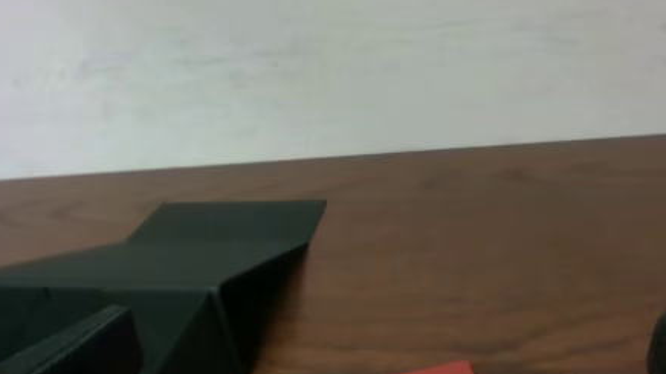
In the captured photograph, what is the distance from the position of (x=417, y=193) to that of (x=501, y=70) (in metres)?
0.173

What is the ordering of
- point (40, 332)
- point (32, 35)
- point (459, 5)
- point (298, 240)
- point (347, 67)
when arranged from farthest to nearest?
point (32, 35), point (347, 67), point (459, 5), point (298, 240), point (40, 332)

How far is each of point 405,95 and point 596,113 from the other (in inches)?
8.93

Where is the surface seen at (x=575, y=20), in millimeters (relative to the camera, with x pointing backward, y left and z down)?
(-514, -265, -182)

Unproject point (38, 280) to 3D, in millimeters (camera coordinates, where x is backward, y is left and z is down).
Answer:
(-347, 195, 62)

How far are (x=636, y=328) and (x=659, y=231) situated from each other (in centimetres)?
13.1

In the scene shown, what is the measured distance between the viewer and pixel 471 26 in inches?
20.87

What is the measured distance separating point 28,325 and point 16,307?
0.016 m

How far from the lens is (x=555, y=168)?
0.533m

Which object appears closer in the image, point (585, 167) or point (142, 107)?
point (585, 167)

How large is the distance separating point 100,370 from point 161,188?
22.63 inches

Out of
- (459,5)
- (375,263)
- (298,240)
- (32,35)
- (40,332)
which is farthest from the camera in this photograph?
(32,35)

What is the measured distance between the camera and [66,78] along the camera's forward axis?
63.4 cm

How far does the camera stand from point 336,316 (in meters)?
0.384

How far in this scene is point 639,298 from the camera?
1.143ft

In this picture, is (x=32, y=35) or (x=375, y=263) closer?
(x=375, y=263)

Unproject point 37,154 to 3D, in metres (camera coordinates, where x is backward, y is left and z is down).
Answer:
(-0.698, 0.397, -0.044)

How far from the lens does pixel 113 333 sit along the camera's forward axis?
0.087m

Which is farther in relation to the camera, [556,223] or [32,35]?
[32,35]

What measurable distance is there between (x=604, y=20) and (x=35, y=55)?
0.668 meters

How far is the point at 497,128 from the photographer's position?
58.3 cm

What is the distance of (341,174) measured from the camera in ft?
1.953

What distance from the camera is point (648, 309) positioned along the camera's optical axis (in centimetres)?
33.8
